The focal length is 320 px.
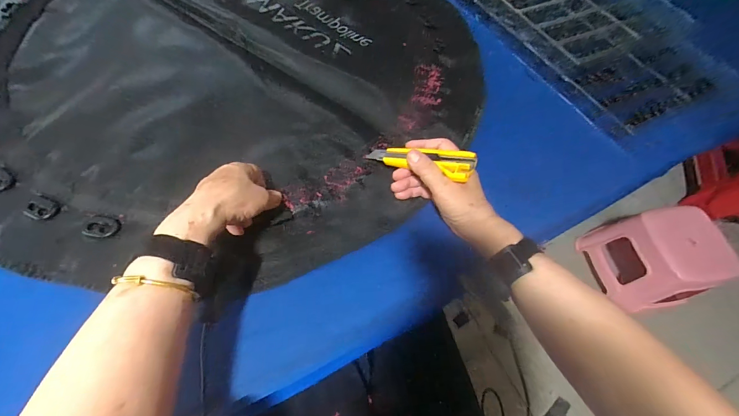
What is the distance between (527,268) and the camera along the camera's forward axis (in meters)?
0.338

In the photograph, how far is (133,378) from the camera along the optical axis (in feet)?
0.720

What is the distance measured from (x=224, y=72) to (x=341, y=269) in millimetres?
391

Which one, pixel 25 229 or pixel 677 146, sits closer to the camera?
pixel 25 229

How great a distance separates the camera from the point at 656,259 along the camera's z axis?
0.933 meters

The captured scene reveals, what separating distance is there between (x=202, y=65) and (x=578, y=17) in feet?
2.293

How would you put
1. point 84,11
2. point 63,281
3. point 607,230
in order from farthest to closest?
point 607,230
point 84,11
point 63,281

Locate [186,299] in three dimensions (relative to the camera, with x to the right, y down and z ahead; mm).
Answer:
(-156, 77, 273)

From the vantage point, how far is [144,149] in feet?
1.474

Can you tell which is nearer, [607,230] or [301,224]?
[301,224]

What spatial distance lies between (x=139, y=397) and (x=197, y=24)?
2.053ft

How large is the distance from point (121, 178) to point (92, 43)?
0.308 metres

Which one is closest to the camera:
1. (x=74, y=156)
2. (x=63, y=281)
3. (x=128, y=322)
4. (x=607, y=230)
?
(x=128, y=322)

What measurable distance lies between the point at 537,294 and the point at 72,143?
618 millimetres

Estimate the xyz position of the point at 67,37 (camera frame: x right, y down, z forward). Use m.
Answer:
(-0.525, -0.296, 0.559)

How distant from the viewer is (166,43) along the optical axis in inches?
21.99

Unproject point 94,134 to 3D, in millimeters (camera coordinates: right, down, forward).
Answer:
(-387, -103, 453)

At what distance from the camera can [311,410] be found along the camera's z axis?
426 mm

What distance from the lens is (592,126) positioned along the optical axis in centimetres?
53.7

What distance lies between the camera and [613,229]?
42.16 inches

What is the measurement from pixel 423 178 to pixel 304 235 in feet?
0.552

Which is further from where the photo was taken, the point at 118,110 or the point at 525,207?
the point at 525,207

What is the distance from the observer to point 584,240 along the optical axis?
3.886 ft
